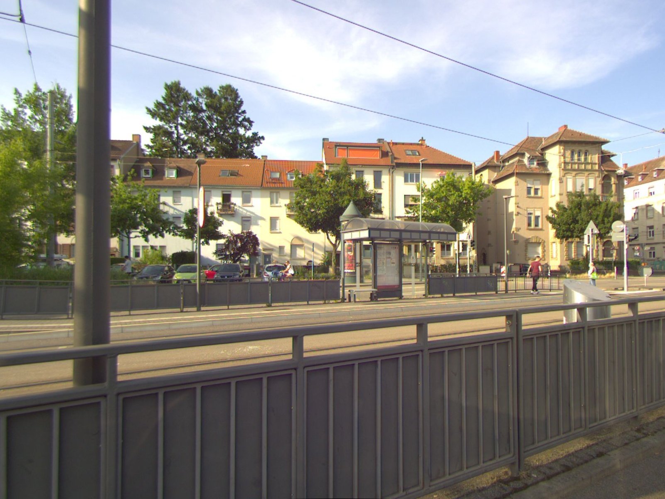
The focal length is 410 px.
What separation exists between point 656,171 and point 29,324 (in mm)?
83383

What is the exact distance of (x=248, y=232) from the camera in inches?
1683

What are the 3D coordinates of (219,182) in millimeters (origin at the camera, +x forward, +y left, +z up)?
(47470, 12949, 7410)

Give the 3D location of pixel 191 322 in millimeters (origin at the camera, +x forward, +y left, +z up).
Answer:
(10063, 3438, -1728)

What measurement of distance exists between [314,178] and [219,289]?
27.5 m

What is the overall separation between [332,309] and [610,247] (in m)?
42.4

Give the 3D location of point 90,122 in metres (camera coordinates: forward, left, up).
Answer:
(1.35, 0.79, 0.40)

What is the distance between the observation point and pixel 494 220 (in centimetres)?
5567

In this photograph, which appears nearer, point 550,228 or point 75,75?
point 75,75

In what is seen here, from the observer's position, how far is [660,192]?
63.8 metres

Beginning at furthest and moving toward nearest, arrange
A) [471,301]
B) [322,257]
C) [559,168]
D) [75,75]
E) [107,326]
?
[559,168]
[322,257]
[471,301]
[107,326]
[75,75]

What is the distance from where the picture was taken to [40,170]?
68.8 feet

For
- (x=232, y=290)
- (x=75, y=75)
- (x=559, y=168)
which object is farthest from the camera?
(x=559, y=168)

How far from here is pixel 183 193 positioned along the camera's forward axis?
47.5 metres

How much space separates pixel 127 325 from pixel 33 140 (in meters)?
33.3

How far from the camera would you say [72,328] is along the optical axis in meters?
8.87

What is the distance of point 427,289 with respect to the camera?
17.6 m

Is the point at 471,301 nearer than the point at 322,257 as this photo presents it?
Yes

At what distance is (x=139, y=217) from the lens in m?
23.8

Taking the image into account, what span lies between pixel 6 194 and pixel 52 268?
3794mm

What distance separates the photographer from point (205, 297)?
1308cm

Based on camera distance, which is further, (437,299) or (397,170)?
(397,170)

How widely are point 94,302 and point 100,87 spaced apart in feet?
38.9
